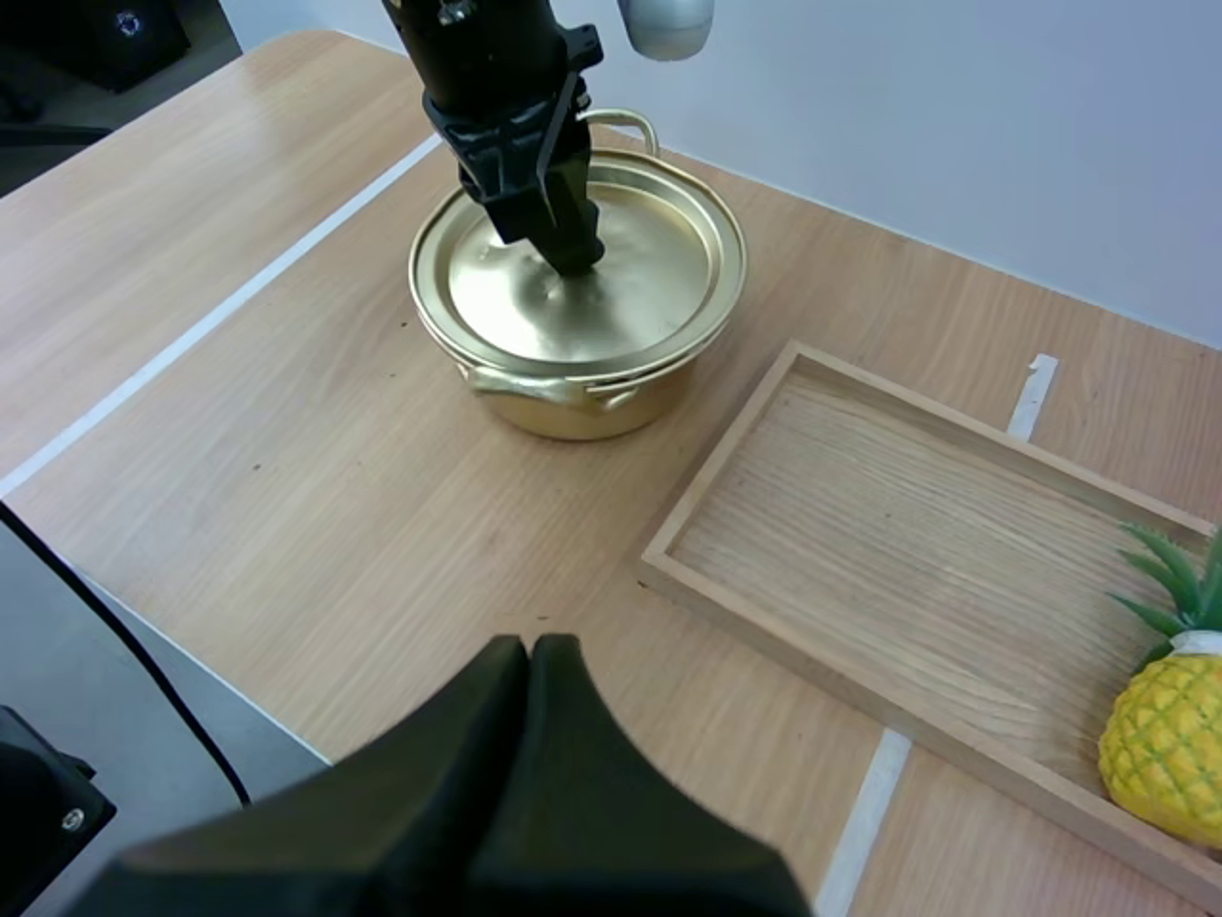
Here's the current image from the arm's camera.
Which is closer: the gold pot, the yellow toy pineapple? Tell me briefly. The yellow toy pineapple, I think.
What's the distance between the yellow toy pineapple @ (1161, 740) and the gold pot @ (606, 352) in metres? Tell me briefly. Around 0.260m, point to point.
